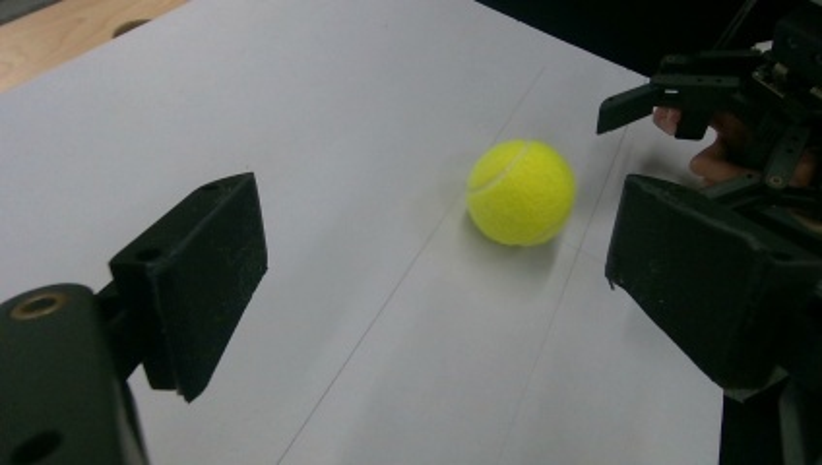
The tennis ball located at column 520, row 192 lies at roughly 24.0 centimeters from the camera.
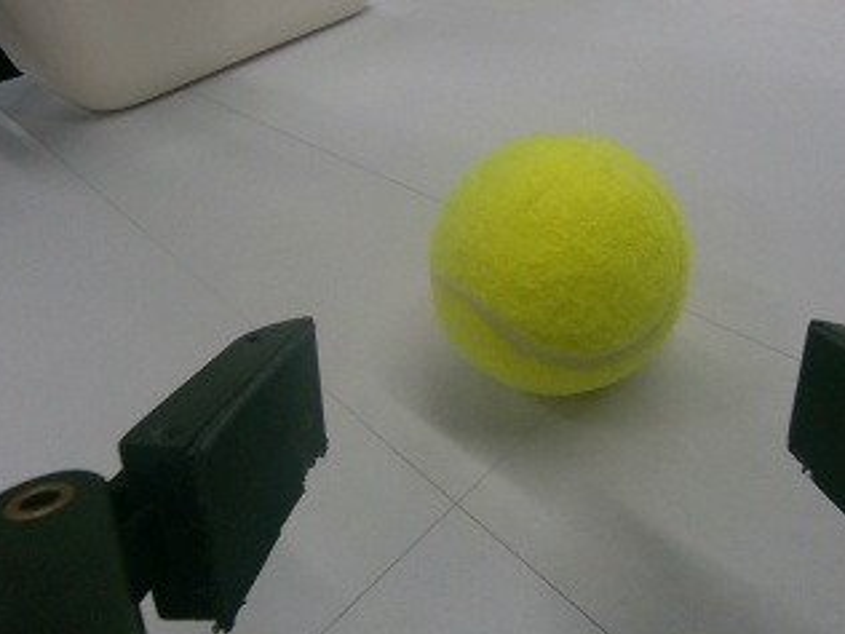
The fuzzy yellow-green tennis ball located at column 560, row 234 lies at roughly 12.3 centimeters from the camera.
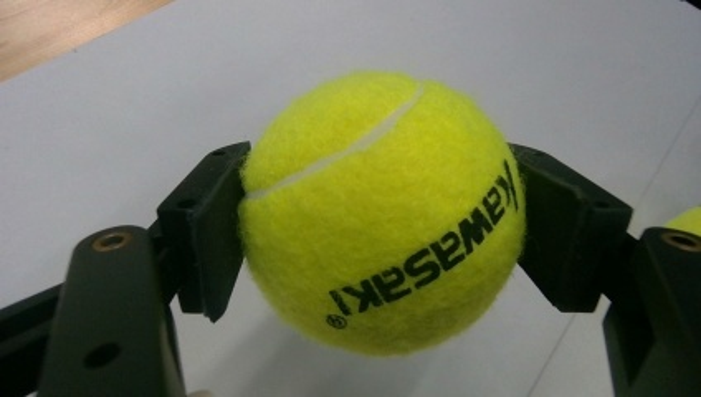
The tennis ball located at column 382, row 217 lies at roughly 7.3 centimeters from the camera.
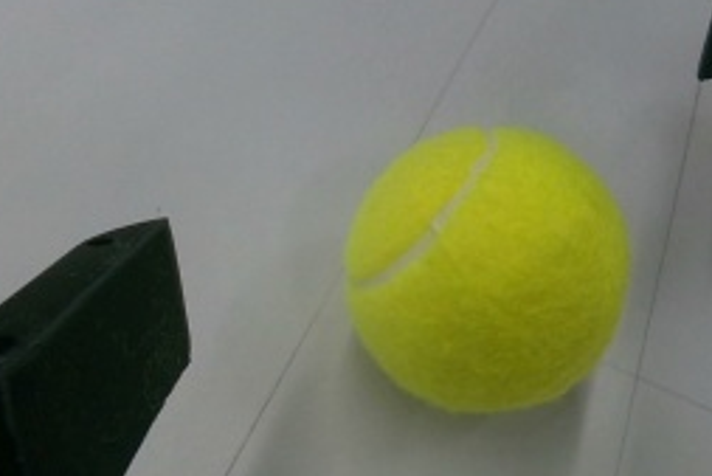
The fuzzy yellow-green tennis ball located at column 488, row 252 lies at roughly 11.8 centimeters from the camera.
